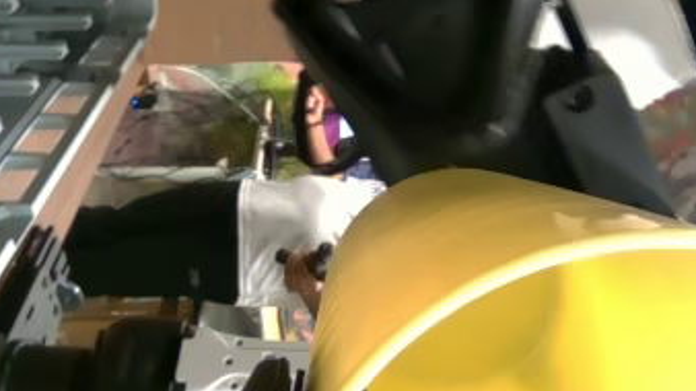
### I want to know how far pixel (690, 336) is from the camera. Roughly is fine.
122 mm

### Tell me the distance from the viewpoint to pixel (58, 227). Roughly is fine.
606 mm

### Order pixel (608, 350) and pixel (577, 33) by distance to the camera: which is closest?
Pixel (608, 350)

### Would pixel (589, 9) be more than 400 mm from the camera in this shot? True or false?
False

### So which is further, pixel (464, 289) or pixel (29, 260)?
Pixel (29, 260)

